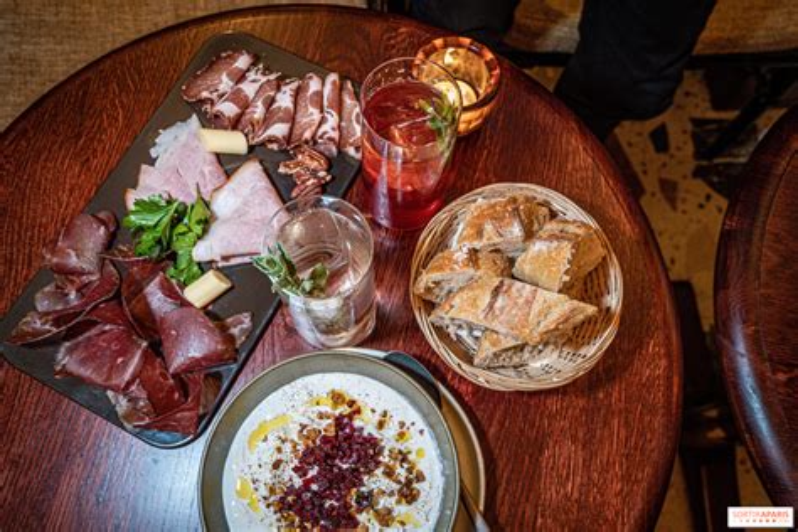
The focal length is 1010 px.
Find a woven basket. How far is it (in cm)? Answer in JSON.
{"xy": [547, 354], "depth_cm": 82.6}
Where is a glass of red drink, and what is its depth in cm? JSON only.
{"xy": [408, 140], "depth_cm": 88.9}
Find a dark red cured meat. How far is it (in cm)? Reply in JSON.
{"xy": [68, 313], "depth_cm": 85.9}
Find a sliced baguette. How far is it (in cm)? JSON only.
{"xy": [512, 310], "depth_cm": 80.8}
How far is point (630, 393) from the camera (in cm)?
83.7
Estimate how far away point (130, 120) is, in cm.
96.8
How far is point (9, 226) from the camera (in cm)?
91.3
